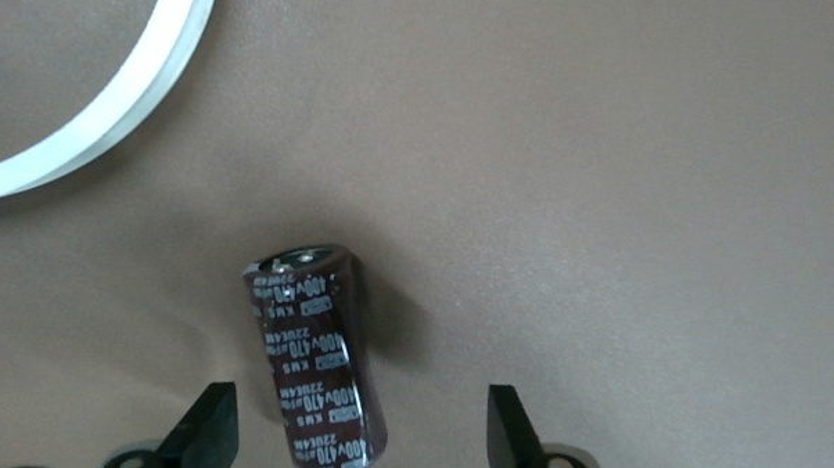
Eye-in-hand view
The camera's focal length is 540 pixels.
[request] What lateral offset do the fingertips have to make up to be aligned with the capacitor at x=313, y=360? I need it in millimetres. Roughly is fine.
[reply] 12 mm left
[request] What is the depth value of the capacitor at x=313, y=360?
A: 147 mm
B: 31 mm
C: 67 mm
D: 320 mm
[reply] A
